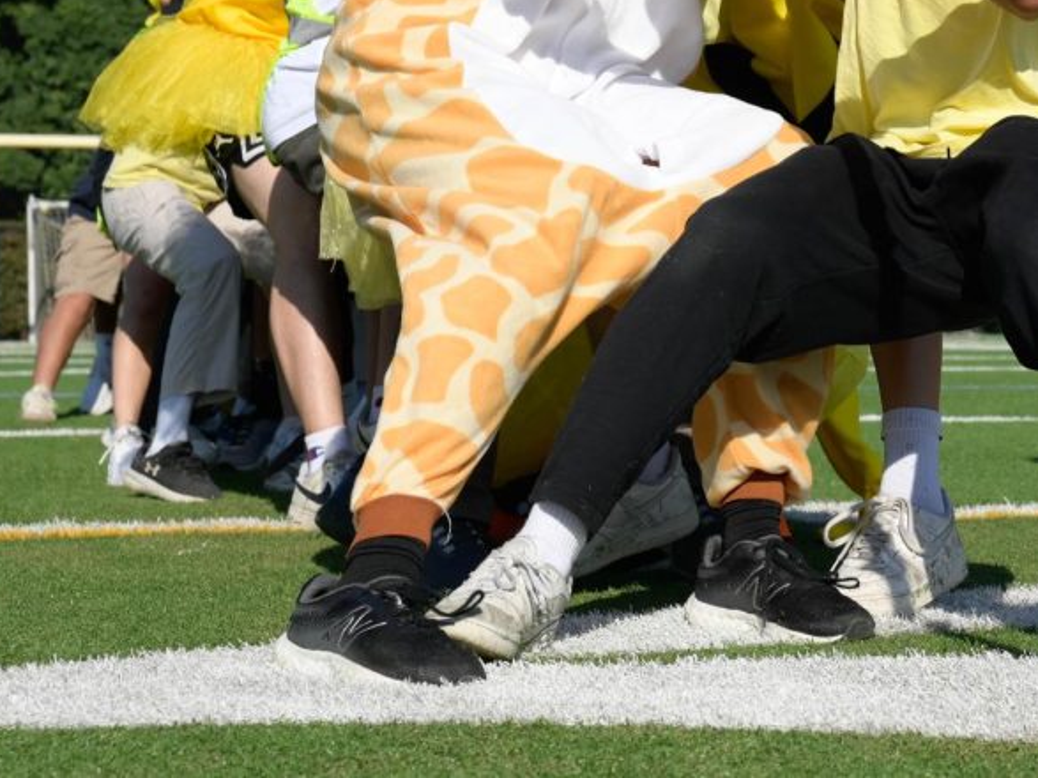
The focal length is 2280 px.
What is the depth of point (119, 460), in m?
5.992
